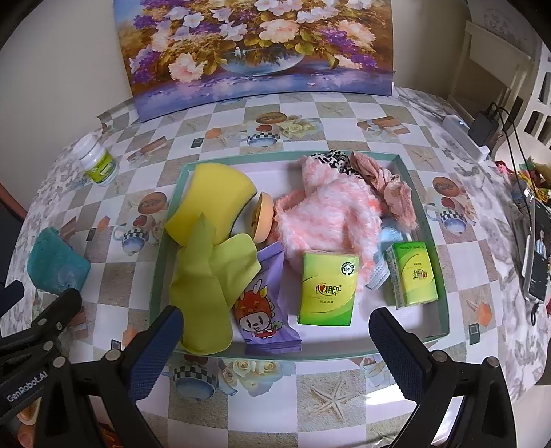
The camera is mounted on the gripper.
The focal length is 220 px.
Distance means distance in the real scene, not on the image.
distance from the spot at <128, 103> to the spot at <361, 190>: 61.1cm
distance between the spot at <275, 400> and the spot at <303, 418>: 3.3cm
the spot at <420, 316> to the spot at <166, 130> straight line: 52.8cm
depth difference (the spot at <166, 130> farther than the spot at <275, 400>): 24.0cm
